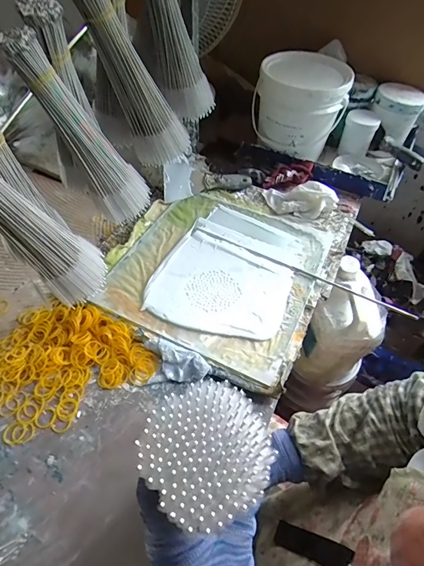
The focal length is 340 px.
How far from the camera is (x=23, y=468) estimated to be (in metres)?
0.447

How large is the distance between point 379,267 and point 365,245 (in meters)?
0.076

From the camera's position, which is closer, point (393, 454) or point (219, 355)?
point (393, 454)

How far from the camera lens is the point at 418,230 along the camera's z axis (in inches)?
43.45

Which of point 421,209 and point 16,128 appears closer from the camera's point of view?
point 16,128

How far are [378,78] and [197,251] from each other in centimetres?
56.2

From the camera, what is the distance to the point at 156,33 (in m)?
0.540

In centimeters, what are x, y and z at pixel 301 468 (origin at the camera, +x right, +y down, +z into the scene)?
(10.3, 21.3, 39.3)

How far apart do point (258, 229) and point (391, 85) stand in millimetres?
439

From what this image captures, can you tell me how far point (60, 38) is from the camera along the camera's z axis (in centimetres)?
38.3

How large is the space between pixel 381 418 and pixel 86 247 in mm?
435

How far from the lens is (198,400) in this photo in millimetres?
251

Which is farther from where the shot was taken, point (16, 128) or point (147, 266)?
point (16, 128)

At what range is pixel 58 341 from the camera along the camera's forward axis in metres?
0.548

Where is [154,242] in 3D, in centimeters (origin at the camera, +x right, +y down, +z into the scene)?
(-11.3, -7.9, 67.3)

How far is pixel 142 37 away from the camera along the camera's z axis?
1.814 ft

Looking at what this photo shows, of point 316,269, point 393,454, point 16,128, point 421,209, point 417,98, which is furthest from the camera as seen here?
point 421,209

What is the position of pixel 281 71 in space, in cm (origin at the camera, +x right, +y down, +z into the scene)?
(14.8, -45.3, 73.1)

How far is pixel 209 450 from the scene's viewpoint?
0.754 ft

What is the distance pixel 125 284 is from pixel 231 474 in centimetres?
43.7

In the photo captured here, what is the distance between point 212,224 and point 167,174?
162mm

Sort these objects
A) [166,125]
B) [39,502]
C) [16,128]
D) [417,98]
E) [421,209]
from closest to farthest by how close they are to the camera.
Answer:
[39,502]
[166,125]
[417,98]
[16,128]
[421,209]

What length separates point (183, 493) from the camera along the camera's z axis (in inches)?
8.44
